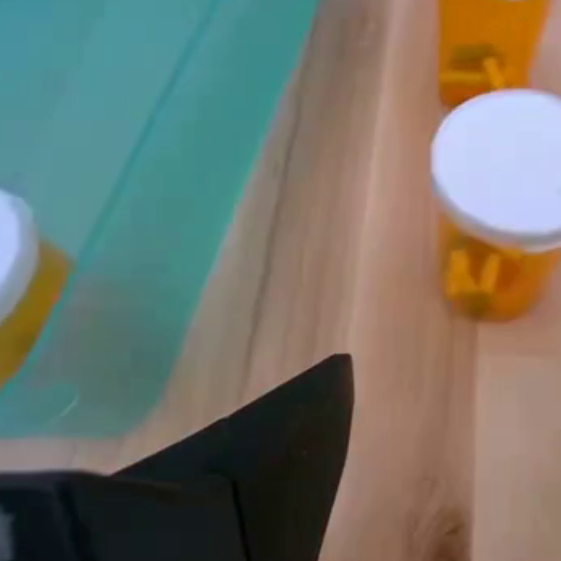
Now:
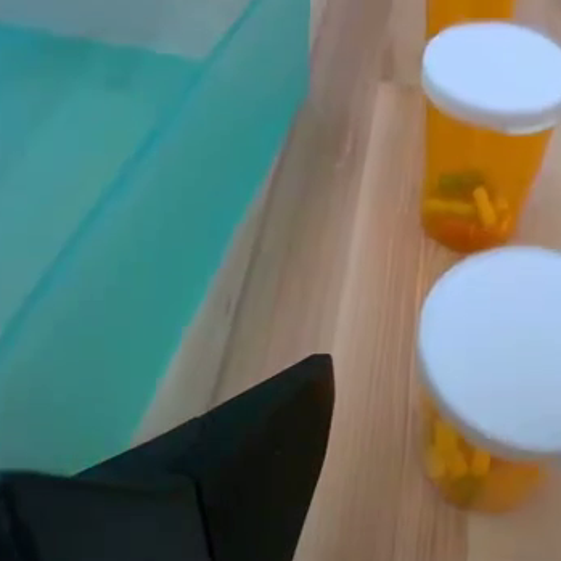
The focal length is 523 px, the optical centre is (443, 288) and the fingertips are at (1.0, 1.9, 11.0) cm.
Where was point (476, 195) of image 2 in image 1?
[486, 65]
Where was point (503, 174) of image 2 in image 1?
[510, 37]
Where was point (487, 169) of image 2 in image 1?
[494, 36]
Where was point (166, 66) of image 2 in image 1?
out of view
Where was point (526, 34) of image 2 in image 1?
out of view
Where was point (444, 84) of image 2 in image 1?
out of view
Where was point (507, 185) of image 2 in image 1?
[513, 49]
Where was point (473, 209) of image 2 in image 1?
[484, 79]
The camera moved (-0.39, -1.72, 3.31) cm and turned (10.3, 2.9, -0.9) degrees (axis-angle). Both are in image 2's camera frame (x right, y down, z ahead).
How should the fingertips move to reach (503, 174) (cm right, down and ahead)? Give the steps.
In image 1: (510, 37)
Lens distortion: small, but the shift is too small to rely on once the turn is undone
Depth by eye ~ 16.2 cm
Right of the camera = (x - centre x) * depth / focal length = (503 - 443) * 16.2 / 523 = 1.9 cm
Down from the camera = (y - centre y) * depth / focal length = (174 - 288) * 16.2 / 523 = -3.5 cm
Offset = (right, down, depth) - fingertips = (1.9, -3.5, 16.2) - (1.0, 1.9, 11.0) = (0.9, -5.4, 5.2) cm
Between the fingers? no
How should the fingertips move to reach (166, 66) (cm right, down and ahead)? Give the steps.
In image 1: out of view, so can't triangulate
Depth by eye ~ 24.1 cm
Right of the camera ~ -12.9 cm
Down from the camera ~ -10.3 cm
Offset = (right, down, depth) - fingertips = (-12.9, -10.3, 24.1) - (1.0, 1.9, 11.0) = (-13.9, -12.2, 13.1) cm
Between the fingers? no
